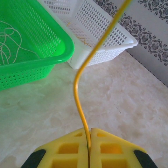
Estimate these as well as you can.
distance from the green basket at (31, 66) to the white basket at (114, 49) ... 215 millimetres
distance from the surface at (51, 128) to the surface at (20, 13) ... 332 millimetres
distance from the surface at (22, 36) to the surface at (12, 91) ... 178 millimetres
distance from the surface at (40, 85) to the surface at (106, 117) ... 171 millimetres
the white basket at (114, 49) distance to camera ... 346 millimetres
